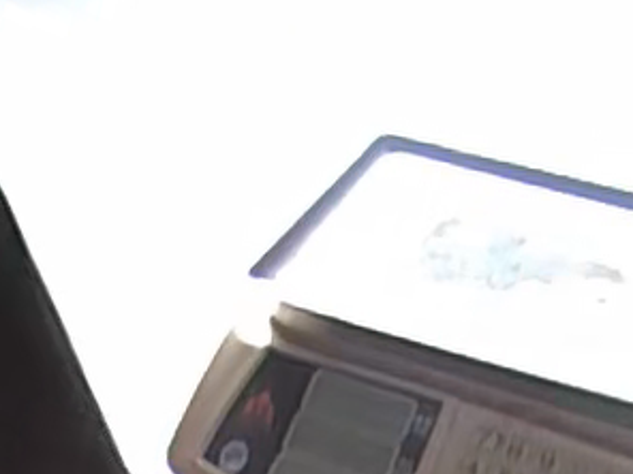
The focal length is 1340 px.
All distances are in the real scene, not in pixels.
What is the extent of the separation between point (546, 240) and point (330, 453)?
9.51 inches

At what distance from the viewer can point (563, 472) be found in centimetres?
79.6

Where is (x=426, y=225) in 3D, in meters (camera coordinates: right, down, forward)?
(0.079, -0.008, 0.954)

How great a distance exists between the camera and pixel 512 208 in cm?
97.8

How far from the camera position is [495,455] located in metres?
0.810

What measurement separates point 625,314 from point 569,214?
0.112 m

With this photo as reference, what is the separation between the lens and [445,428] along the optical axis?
2.717 feet

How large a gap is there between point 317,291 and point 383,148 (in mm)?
169

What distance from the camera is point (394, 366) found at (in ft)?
2.797

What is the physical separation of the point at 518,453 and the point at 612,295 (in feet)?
0.504

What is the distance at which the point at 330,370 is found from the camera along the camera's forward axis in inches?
34.29

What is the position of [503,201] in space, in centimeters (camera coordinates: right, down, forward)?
(13.8, -2.6, 97.9)

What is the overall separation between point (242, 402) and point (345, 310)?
0.292ft

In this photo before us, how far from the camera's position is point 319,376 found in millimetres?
870

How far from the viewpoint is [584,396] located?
0.808 metres

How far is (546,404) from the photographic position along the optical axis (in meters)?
0.818

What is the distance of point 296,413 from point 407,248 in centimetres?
14.1

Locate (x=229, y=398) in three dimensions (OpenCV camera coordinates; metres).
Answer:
(-0.057, 0.108, 0.896)
